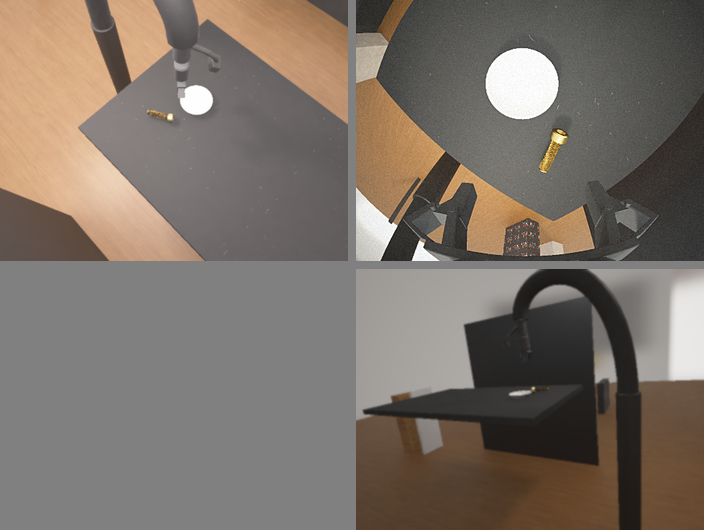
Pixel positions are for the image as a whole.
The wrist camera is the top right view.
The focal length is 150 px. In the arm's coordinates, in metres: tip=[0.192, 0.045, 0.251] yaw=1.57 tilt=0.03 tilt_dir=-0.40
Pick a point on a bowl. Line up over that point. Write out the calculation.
Bowl: pixel (522, 83)
Going straight down, the gripper lands at: (530, 113)
Error right in the picture: about -0.012 m
Error up in the picture: about 0.051 m
Picture right, in the arm's axes = (cos(yaw), sin(yaw)) = (cos(1.57), sin(1.57)) = (0.001, 1.000)
Picture up, in the arm's axes = (-sin(yaw), cos(yaw)) = (-1.000, 0.001)
Move = error right * picture right + error up * picture up = -0.012 * (0.001, 1.000) + 0.051 * (-1.000, 0.001) = (-0.051, -0.012) m
Target = tip + move = (0.192, 0.045) + (-0.051, -0.012) = (0.141, 0.033) m
Length of the move = sqrt((-0.051)^2 + (-0.012)^2) = 0.052 m
Lined up before moving (within 0.02 m)? 0.052 >= 0.02, so no
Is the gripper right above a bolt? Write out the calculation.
Bolt: pixel (553, 148)
Going straight down, the gripper lands at: (530, 113)
Error right in the picture: about 0.038 m
Error up in the picture: about -0.054 m
Picture right, in the arm's axes = (cos(yaw), sin(yaw)) = (cos(1.57), sin(1.57)) = (0.001, 1.000)
Picture up, in the arm's axes = (-sin(yaw), cos(yaw)) = (-1.000, 0.001)
Move = error right * picture right + error up * picture up = 0.038 * (0.001, 1.000) + (-0.054) * (-1.000, 0.001) = (0.054, 0.038) m
Target = tip + move = (0.192, 0.045) + (0.054, 0.038) = (0.246, 0.083) m
Length of the move = sqrt(0.054^2 + 0.038^2) = 0.066 m
Lined up (within 0.02 m)? 0.066 >= 0.02, so no
